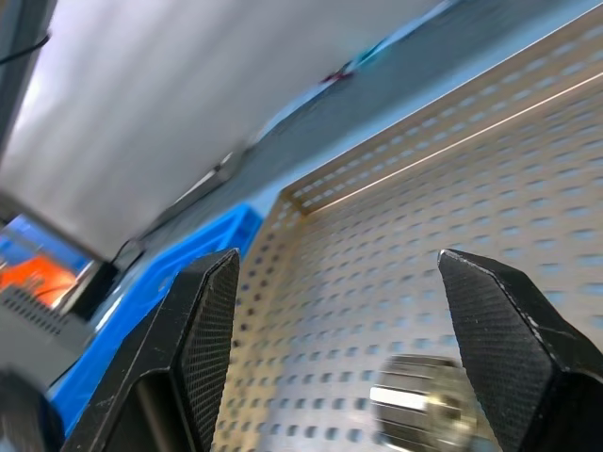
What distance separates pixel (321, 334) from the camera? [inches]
Around 9.7 in.
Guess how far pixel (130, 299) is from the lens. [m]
0.478 m from the camera.
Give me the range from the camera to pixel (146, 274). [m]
Pixel (146, 274) sits about 0.502 m away.
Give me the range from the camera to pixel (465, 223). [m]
Roughly 0.221 m from the viewpoint.
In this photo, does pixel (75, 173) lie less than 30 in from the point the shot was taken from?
no
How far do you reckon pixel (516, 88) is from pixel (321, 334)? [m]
I get 0.208 m.
